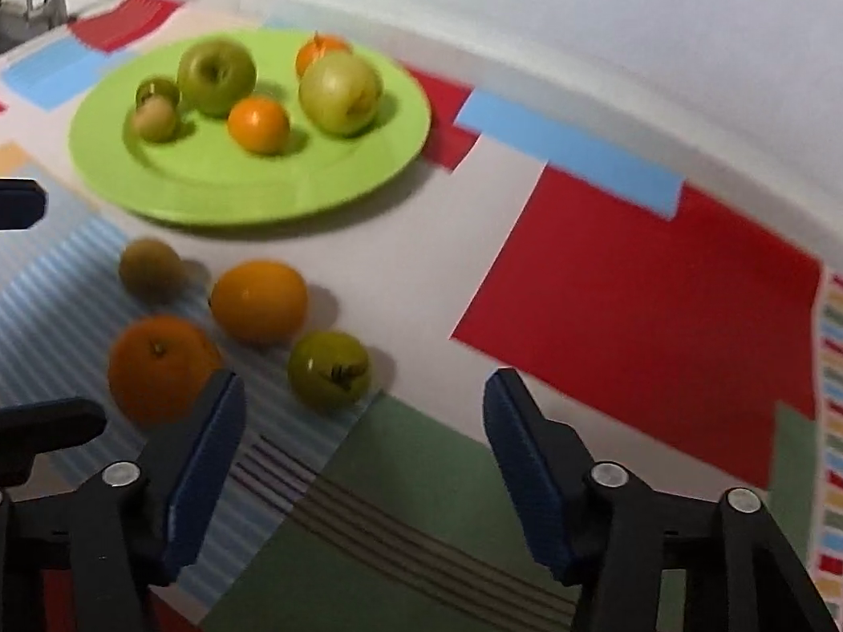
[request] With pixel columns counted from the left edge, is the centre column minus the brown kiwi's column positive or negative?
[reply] positive
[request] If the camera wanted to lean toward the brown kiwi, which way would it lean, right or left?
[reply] left
